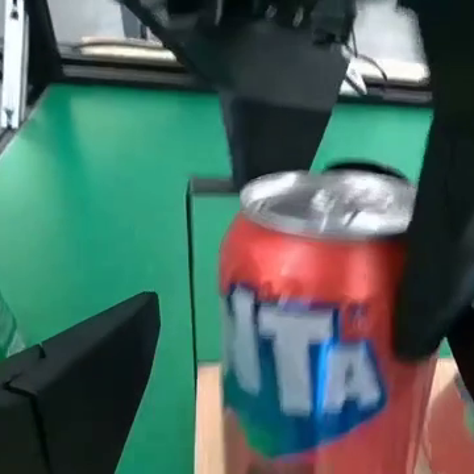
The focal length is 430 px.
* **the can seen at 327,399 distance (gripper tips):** 2.1 centimeters
